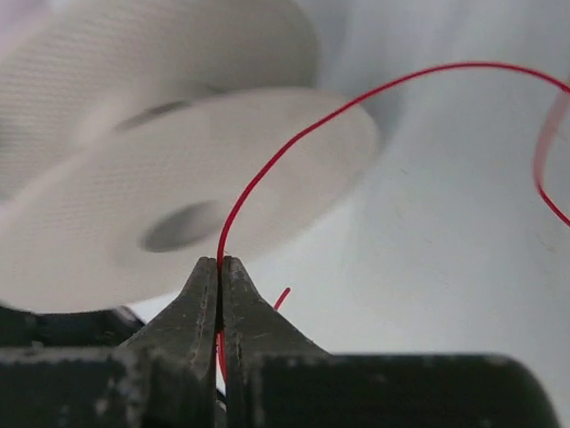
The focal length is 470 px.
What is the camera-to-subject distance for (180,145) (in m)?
0.17

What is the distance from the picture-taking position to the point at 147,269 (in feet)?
0.82

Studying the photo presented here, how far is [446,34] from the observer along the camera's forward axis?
255 millimetres

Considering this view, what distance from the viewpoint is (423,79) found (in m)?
0.26

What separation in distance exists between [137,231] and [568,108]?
199mm

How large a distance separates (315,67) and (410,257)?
4.83 inches

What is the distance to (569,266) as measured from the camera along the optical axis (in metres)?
0.22

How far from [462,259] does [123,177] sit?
0.571 feet

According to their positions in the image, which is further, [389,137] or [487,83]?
[389,137]

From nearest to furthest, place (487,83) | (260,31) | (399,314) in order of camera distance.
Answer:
(260,31)
(487,83)
(399,314)

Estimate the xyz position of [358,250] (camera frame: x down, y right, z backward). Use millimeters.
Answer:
(22, 43, -292)

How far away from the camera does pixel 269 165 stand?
8.08 inches

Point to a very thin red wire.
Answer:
[412, 74]

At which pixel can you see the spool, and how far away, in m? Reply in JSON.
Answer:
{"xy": [171, 191], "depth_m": 0.192}

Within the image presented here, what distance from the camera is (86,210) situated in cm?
17.9

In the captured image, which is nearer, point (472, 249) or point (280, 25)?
point (280, 25)

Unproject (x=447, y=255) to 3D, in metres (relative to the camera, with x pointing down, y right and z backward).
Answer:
(0.021, 0.083, -0.257)

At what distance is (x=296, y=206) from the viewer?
0.26 metres

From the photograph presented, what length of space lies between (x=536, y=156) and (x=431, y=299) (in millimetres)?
87
